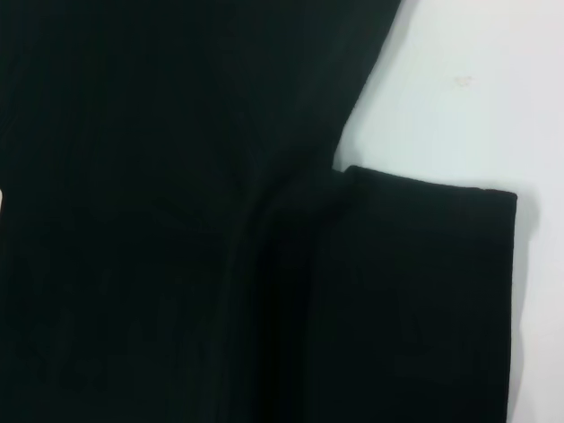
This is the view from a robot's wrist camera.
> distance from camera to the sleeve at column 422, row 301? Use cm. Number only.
19.6
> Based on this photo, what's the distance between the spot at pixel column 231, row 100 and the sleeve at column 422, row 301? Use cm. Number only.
11.7
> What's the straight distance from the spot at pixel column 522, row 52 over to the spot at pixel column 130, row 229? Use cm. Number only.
17.4
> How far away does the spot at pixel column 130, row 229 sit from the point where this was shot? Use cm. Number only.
23.8
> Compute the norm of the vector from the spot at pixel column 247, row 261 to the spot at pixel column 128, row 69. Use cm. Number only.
12.0
